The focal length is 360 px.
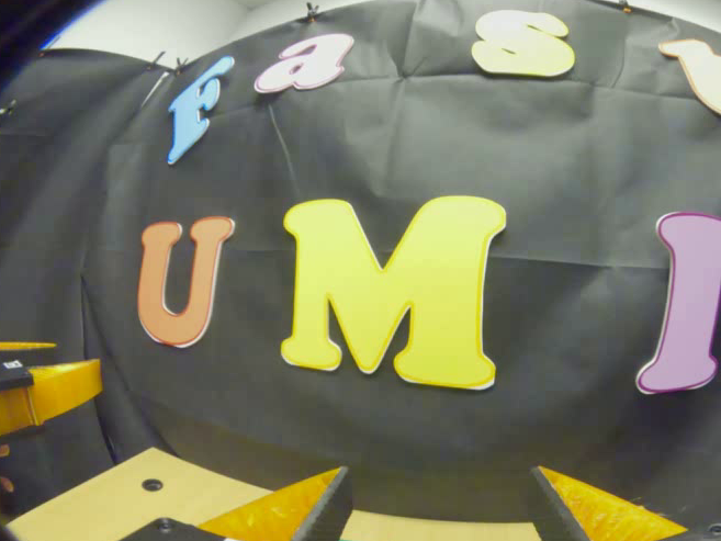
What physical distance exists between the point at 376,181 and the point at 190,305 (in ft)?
1.474

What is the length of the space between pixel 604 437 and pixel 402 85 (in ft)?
2.500

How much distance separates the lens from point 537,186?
1.549 ft

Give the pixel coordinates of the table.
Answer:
(100, 504)

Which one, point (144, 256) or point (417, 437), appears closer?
point (417, 437)

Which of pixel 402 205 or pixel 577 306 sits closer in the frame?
pixel 577 306

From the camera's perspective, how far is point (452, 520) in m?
0.484

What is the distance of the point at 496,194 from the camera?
0.490 m

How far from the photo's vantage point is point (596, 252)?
417 mm

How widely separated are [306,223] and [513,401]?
45.1 cm

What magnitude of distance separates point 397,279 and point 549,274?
0.716 ft

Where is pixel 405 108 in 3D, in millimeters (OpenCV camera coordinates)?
(60, -326, 555)

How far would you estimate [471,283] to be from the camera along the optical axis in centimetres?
47.3

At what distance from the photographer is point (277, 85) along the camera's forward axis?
682mm

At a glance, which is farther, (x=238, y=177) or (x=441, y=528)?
(x=238, y=177)

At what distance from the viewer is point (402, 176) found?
0.537m

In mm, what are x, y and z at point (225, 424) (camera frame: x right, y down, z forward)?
(-283, 320, 595)

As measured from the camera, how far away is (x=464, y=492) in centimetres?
46.0
